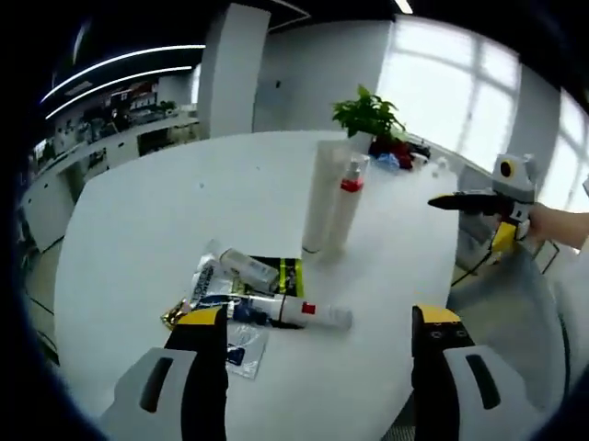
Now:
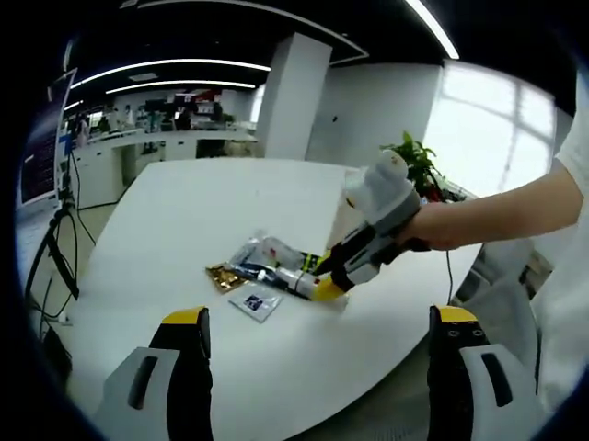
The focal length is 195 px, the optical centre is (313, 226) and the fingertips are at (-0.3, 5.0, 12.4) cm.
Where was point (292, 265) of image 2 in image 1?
[265, 287]
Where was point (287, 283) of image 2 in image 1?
[267, 314]
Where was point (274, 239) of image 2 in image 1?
[234, 253]
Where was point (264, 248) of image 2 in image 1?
[224, 267]
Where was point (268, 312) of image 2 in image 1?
[256, 363]
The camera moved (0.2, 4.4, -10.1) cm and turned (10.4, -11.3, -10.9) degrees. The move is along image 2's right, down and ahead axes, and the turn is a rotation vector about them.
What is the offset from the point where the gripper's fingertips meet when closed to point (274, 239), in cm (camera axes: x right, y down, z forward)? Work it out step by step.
Match in image 1: (234, 253)
Lens distortion: small
Corrected for the turn = (234, 253) rotated by (-10.4, 11.3, 10.9) degrees = (267, 276)
Parallax in y = 276 - 239 = 37 px
Pixels from centre = 276 - 226 = 50 px
Depth = (focal length * move down - pixels from centre * move ahead) / parallax = (195 * 4.4 - 50 * (-10.1)) / 37 = (858 - (-505)) / 37 = 1363 / 37 = 36.8 cm
Right of the camera = (x - centre x) * depth / focal length = (274 - 313) * 36.8 / 195 = -7.4 cm
Down from the camera = (y - centre y) * depth / focal length = (239 - 226) * 36.8 / 195 = 2.5 cm
Offset = (right, down, depth) - fingertips = (-7.4, 2.5, 36.8) - (-0.3, 5.0, 12.4) = (-7.1, -2.5, 24.4) cm
Between the fingers? no
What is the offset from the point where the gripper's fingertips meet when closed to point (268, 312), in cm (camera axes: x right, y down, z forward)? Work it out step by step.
Match in image 1: (256, 363)
Lens distortion: too large to triangulate
Estimated depth ≈ 25.2 cm
Right of the camera ≈ -6.4 cm
Down from the camera ≈ 12.2 cm
Offset = (right, down, depth) - fingertips = (-6.4, 12.2, 25.2) - (-0.3, 5.0, 12.4) = (-6.1, 7.2, 12.8) cm
Between the fingers? no
